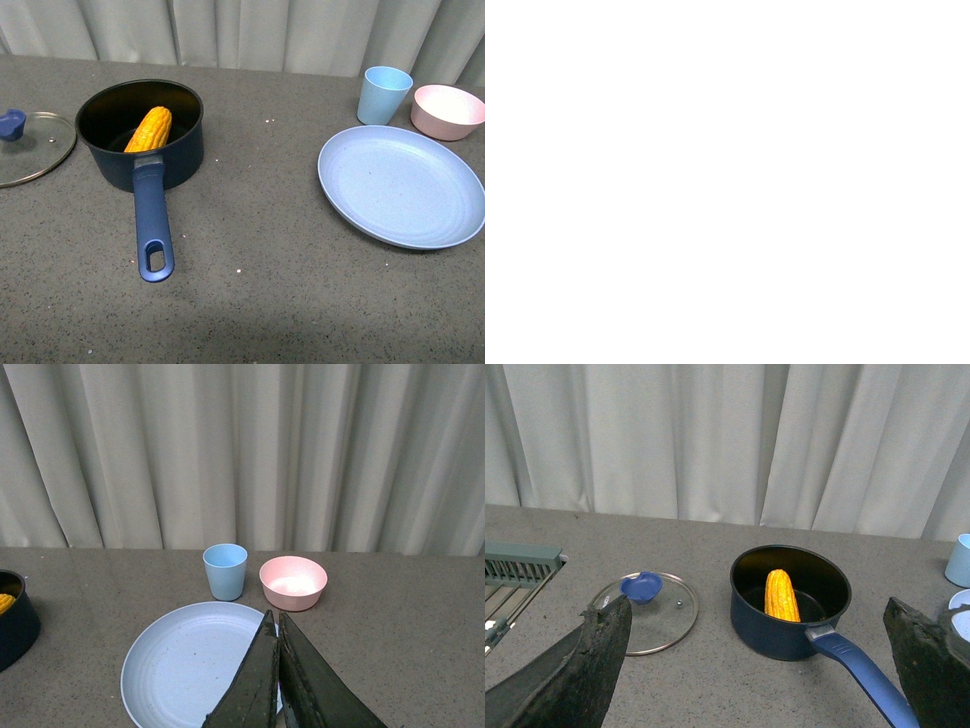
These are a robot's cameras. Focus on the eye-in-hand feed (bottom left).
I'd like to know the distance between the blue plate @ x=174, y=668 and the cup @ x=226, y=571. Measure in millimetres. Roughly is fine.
Roughly 166 millimeters in a straight line.
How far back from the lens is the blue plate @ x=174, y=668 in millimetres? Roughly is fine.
I'd estimate 409 millimeters.
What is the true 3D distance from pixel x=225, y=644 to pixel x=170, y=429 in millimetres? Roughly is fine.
They're about 408 millimeters apart.
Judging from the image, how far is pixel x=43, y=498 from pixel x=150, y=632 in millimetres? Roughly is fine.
Approximately 434 millimeters.
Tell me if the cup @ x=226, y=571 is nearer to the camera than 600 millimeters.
Yep
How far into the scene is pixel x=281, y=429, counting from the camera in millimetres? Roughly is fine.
Somewhere near 569 millimeters.
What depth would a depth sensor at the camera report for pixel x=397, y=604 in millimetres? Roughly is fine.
The camera is 532 millimeters from pixel x=397, y=604.
